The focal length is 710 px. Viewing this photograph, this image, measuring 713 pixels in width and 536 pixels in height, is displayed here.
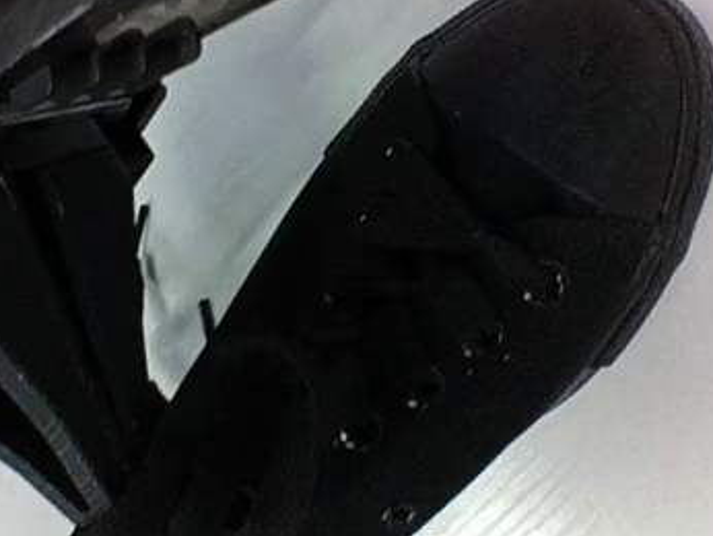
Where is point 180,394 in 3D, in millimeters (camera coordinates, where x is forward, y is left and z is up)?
(167, 42, -31)

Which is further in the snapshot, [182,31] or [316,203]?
[316,203]

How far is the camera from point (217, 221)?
229 mm

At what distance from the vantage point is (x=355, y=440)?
15.0 cm

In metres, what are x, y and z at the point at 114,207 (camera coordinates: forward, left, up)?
(0.136, 0.048, 0.012)

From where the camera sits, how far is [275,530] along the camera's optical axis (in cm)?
14.2

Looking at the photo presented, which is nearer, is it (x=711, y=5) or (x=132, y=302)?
(x=132, y=302)

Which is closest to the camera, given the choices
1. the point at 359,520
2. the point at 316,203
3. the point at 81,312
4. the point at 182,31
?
the point at 182,31

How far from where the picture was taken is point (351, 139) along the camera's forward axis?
17.7 cm

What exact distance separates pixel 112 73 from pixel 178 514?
0.286 feet

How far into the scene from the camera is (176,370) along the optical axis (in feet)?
0.76

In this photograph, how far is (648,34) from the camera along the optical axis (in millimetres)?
136

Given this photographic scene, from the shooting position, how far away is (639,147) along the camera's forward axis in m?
0.14

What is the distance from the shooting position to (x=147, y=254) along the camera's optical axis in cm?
24.1

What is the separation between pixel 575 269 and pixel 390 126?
56 mm

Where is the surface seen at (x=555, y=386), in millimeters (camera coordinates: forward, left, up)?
(148, -43, -26)

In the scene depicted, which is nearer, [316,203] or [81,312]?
[81,312]

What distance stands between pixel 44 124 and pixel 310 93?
0.335ft

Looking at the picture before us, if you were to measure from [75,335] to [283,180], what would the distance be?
0.11 meters

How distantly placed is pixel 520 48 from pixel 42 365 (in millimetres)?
117

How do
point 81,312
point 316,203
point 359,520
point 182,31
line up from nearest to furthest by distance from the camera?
1. point 182,31
2. point 81,312
3. point 359,520
4. point 316,203

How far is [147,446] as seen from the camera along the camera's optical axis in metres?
0.13

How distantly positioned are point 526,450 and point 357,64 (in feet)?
0.40
